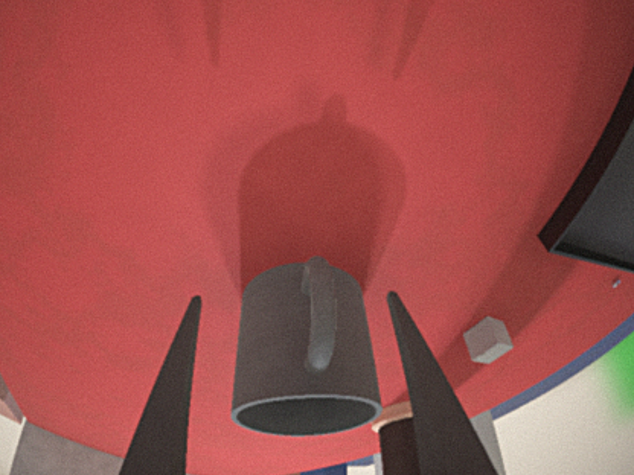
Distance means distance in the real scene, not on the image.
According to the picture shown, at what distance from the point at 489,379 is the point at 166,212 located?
42.7 cm

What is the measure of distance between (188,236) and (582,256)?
10.67 inches

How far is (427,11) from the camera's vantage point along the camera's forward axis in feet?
0.340

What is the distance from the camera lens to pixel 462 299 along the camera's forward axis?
23.2 centimetres

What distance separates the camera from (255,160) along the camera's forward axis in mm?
144

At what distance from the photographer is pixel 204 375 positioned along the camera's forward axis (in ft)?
0.954

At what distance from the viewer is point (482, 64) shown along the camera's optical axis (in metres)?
0.119

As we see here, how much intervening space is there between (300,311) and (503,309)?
0.192 m

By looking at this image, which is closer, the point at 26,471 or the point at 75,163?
the point at 75,163

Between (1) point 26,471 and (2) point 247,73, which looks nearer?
(2) point 247,73

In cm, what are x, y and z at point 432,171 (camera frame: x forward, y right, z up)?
(15.5, 5.7, 3.2)

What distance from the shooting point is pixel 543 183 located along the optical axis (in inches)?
6.50

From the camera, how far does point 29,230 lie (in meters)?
0.158

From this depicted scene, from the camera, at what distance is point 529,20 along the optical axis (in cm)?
10.4

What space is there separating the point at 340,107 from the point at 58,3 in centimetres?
13.0

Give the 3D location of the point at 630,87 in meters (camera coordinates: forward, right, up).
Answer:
(0.118, 0.186, 0.080)
